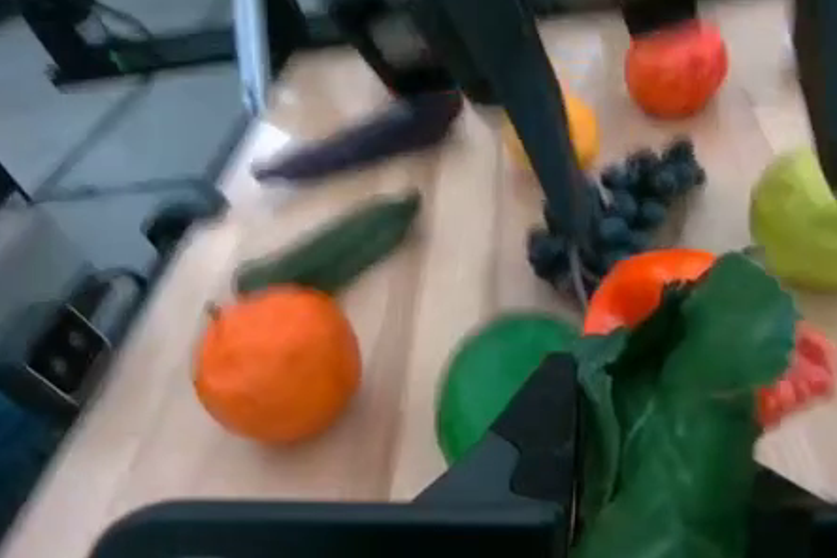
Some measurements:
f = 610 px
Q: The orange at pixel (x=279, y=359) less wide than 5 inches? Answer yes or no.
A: yes
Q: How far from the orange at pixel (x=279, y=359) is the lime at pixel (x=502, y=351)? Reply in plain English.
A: Straight-line distance, the lime at pixel (x=502, y=351) to the orange at pixel (x=279, y=359): 3.9 inches.
